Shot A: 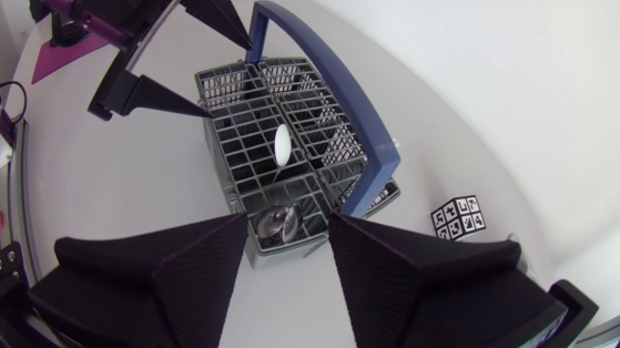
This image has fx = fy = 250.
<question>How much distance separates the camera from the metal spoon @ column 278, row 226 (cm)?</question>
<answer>17.8</answer>
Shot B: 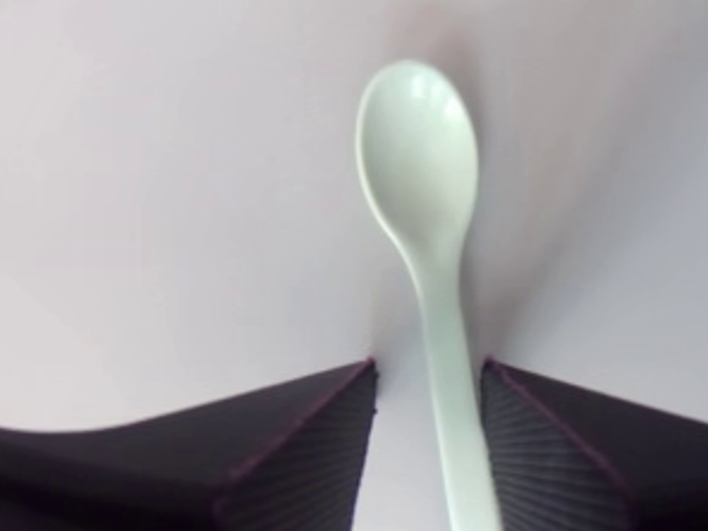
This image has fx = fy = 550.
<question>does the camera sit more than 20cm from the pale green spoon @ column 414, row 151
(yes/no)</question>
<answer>no</answer>
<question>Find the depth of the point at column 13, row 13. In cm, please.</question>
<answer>11.6</answer>
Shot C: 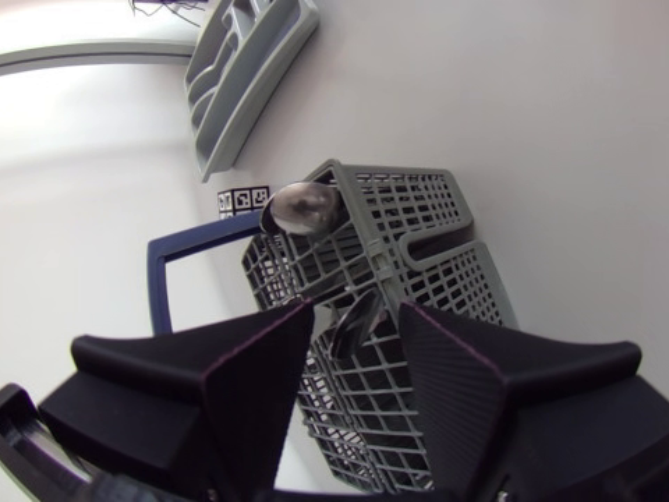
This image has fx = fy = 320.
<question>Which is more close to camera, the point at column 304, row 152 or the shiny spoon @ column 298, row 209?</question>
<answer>shiny spoon @ column 298, row 209</answer>
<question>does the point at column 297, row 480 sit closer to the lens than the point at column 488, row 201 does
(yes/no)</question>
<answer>no</answer>
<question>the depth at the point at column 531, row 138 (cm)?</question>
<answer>17.5</answer>
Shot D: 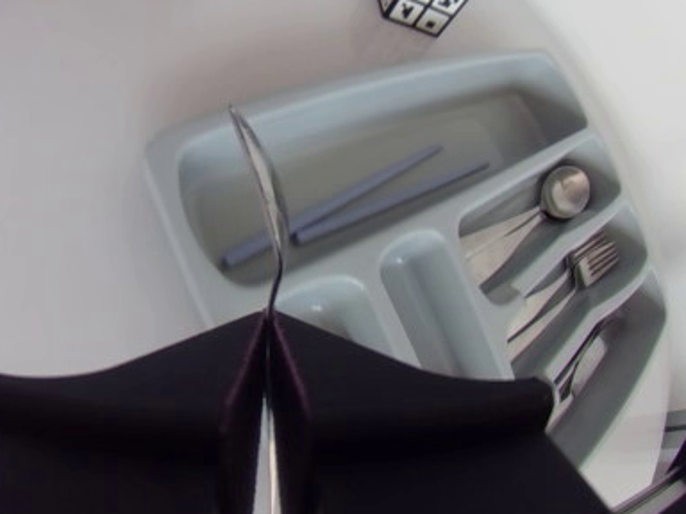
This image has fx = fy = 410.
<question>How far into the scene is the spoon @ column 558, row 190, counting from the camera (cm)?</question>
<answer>31.1</answer>
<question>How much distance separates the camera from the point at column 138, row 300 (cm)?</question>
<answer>17.4</answer>
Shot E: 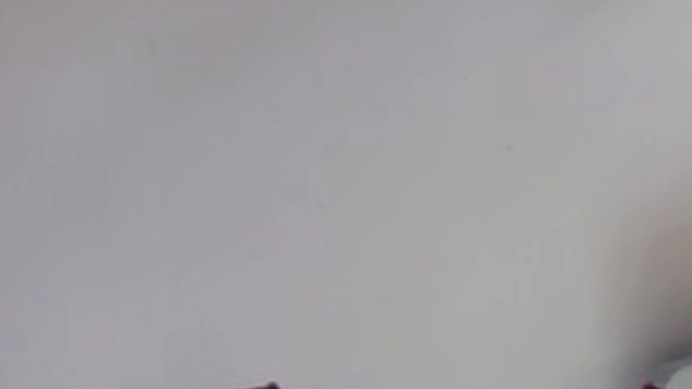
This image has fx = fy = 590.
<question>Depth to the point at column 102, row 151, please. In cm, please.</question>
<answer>18.0</answer>
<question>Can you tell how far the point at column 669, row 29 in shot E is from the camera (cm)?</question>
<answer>26.5</answer>
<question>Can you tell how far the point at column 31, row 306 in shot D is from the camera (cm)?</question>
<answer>14.9</answer>
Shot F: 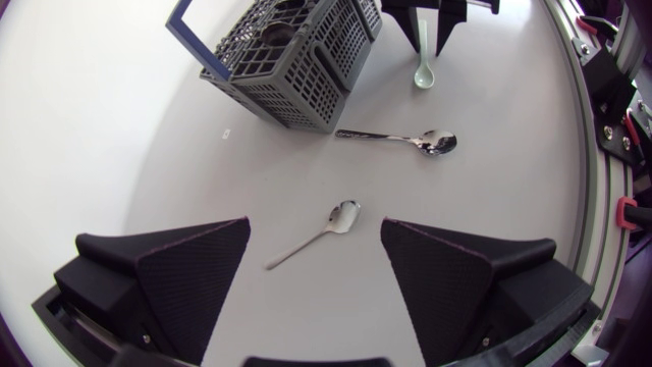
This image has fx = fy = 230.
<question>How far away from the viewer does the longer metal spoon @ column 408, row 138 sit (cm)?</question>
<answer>22.7</answer>
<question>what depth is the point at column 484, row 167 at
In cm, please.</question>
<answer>18.2</answer>
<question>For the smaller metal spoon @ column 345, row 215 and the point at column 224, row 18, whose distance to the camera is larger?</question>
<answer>point at column 224, row 18</answer>
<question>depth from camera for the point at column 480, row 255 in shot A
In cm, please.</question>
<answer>4.7</answer>
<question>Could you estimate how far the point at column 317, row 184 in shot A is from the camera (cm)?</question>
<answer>21.6</answer>
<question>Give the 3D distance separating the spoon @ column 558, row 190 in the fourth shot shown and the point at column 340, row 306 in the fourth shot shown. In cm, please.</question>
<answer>23.3</answer>
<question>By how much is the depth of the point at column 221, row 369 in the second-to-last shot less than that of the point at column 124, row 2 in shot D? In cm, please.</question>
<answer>3.7</answer>
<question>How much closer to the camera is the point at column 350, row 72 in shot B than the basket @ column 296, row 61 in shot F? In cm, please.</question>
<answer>8.5</answer>
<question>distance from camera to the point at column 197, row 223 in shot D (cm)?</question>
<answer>19.3</answer>
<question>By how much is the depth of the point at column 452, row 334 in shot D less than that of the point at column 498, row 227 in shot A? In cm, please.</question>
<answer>20.0</answer>
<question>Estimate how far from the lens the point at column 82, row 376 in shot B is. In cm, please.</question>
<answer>12.3</answer>
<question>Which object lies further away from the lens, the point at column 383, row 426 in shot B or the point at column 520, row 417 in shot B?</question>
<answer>point at column 383, row 426 in shot B</answer>
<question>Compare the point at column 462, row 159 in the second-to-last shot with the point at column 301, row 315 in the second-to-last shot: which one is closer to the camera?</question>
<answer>point at column 301, row 315 in the second-to-last shot</answer>
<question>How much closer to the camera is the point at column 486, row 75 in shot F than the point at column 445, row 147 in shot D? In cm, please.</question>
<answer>8.5</answer>
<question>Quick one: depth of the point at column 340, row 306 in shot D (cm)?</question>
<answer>19.4</answer>
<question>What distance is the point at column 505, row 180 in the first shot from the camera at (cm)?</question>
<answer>50.1</answer>
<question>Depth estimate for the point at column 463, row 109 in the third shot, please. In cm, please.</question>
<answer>20.8</answer>
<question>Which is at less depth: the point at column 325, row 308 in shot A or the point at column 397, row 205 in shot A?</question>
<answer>point at column 325, row 308 in shot A</answer>
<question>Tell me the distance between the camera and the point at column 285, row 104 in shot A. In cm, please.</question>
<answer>25.6</answer>
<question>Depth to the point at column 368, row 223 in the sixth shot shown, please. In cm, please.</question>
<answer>22.1</answer>
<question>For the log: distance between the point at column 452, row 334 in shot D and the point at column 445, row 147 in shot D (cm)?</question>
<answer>14.4</answer>
